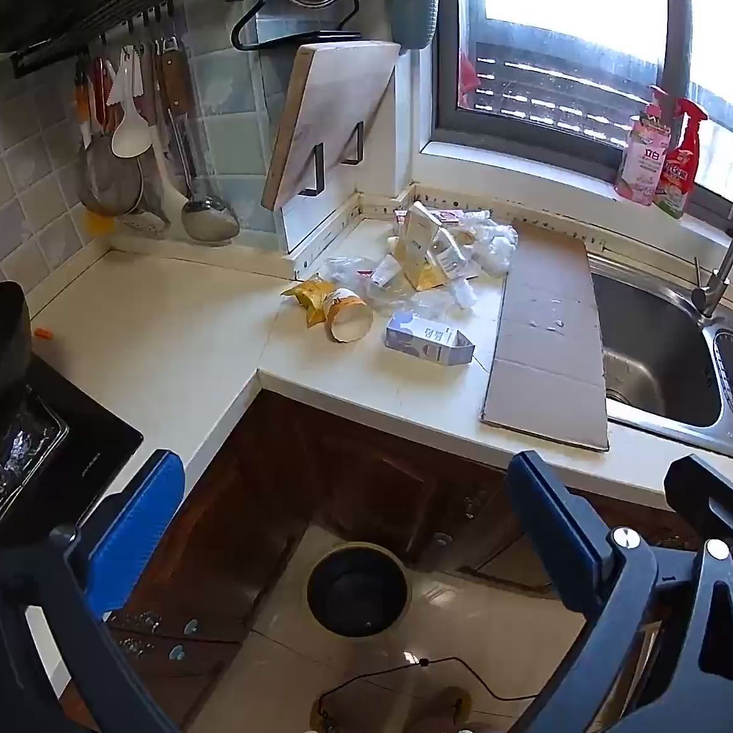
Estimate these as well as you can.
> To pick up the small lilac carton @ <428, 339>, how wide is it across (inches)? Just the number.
2.0
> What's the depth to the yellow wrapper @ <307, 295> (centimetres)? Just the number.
52.7
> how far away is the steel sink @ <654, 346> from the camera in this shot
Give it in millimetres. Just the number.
633
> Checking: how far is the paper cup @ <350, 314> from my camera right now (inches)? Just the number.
19.3
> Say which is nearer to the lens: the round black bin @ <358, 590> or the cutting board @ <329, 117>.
cutting board
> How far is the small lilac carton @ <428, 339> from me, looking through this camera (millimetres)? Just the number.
461
